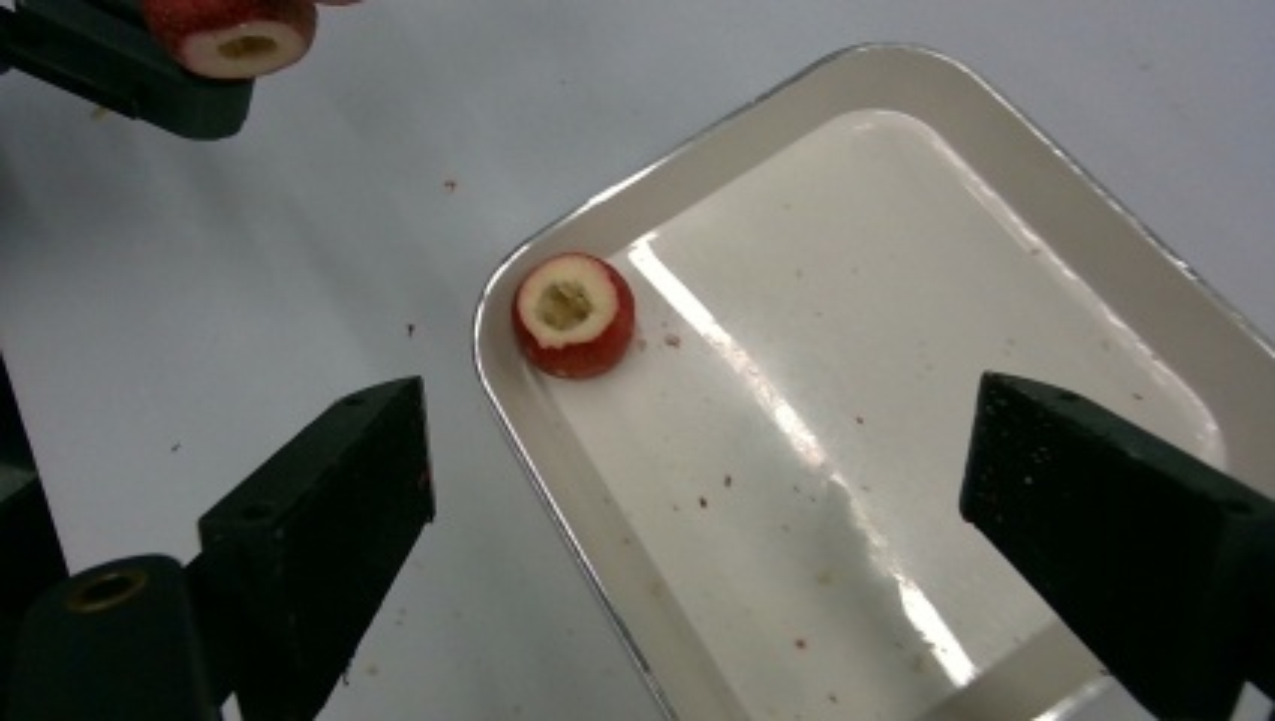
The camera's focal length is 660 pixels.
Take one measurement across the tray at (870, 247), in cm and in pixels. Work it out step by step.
Physical span ≈ 15.0 cm
Edge pixels: (599, 593), (1166, 253)
Apparent span = √((1166 - 599)² + (593 - 253)²) = 661 px
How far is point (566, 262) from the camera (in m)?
0.162
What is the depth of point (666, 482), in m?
0.162
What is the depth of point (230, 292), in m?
0.198
